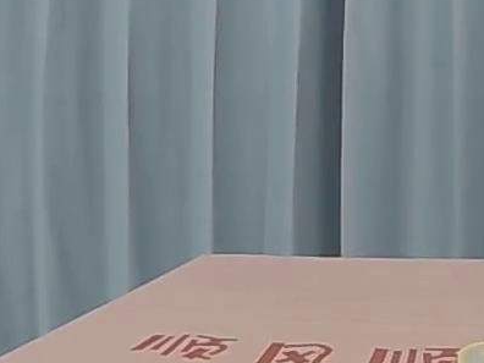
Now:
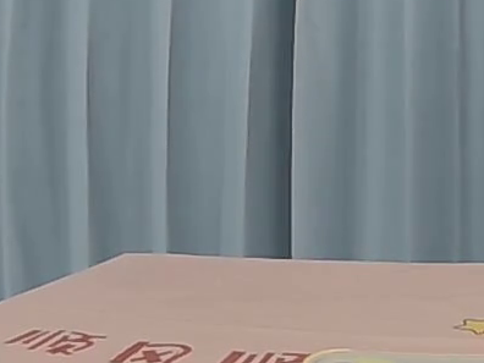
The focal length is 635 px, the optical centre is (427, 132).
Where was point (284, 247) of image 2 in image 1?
[332, 247]
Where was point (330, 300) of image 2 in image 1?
[443, 296]
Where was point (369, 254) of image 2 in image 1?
[417, 253]
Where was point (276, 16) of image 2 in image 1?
[323, 17]
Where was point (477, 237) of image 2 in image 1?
out of view
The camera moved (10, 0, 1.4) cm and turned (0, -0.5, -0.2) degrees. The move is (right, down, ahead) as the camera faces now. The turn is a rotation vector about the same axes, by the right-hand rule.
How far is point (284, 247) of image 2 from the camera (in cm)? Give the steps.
Match in image 1: (332, 247)
Lens distortion: small
Corrected for the turn = (332, 247) rotated by (0, 0.5, 0.2) degrees = (337, 247)
Shift in x = 337 - 284 = 53 px
Pixels from centre = 337 - 427 = -90 px
Depth = (focal length × move right - pixels from centre × move ahead) / shift = (635 × 10 - (-90) × 1.4) / 53 = (6350 - (-126)) / 53 = 6476 / 53 = 122.2 cm
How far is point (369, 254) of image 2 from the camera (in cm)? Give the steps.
Match in image 1: (417, 253)
Lens distortion: small
Corrected for the turn = (417, 253) rotated by (0, 0.5, 0.2) degrees = (422, 253)
Shift in x = 422 - 369 = 53 px
Pixels from centre = 422 - 427 = -5 px
Depth = (focal length × move right - pixels from centre × move ahead) / shift = (635 × 10 - (-5) × 1.4) / 53 = (6350 - (-7)) / 53 = 6357 / 53 = 119.9 cm
